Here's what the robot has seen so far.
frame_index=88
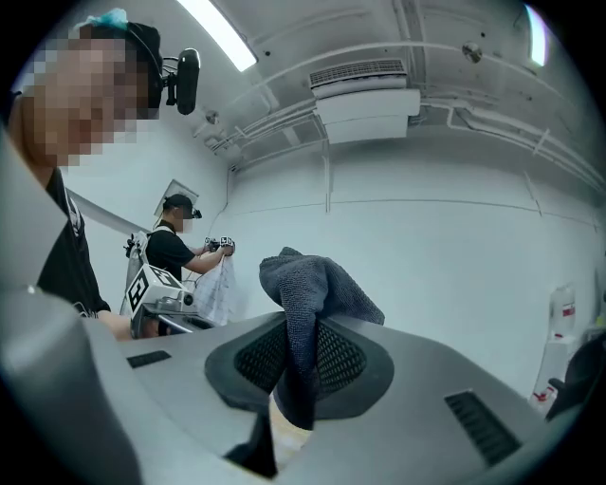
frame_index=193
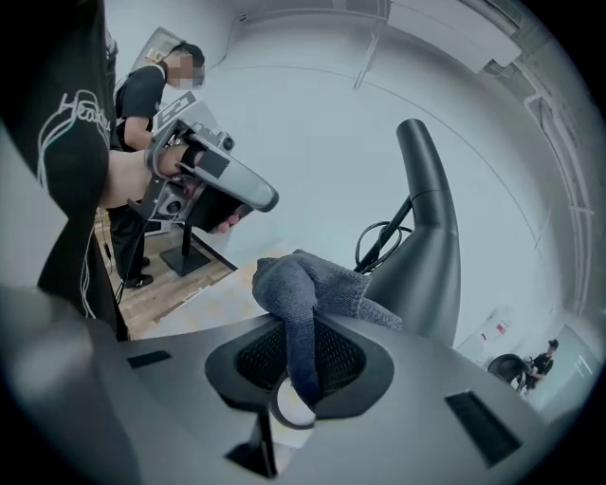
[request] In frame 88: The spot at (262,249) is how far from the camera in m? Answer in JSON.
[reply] {"result_m": 1.6}
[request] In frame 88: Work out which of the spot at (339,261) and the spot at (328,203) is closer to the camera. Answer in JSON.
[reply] {"result": "spot at (339,261)"}
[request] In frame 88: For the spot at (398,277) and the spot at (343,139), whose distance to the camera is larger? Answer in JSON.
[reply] {"result": "spot at (343,139)"}
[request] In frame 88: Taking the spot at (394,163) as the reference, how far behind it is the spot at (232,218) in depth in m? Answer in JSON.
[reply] {"result_m": 0.7}
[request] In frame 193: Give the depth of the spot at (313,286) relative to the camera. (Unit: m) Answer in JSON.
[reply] {"result_m": 0.1}
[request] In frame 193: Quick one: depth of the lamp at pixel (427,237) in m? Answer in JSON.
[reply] {"result_m": 0.1}
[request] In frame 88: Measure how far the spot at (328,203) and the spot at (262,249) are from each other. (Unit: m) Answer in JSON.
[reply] {"result_m": 0.9}
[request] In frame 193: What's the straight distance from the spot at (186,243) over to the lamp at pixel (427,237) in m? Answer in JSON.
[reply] {"result_m": 1.8}
